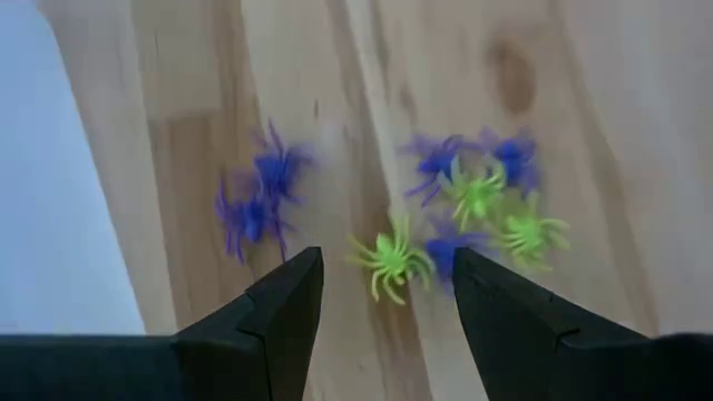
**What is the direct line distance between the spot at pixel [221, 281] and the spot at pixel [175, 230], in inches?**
~1.0 in.

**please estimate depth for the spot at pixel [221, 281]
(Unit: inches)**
~5.3 in.

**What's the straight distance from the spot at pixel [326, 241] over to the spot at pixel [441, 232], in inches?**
~1.8 in.

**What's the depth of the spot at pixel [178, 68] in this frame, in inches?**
~5.7 in.

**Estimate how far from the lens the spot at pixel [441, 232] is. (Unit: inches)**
~5.7 in.

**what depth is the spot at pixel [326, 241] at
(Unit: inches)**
~5.5 in.

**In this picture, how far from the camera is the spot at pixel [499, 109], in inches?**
~6.0 in.

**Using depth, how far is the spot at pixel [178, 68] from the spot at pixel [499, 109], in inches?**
~5.2 in.

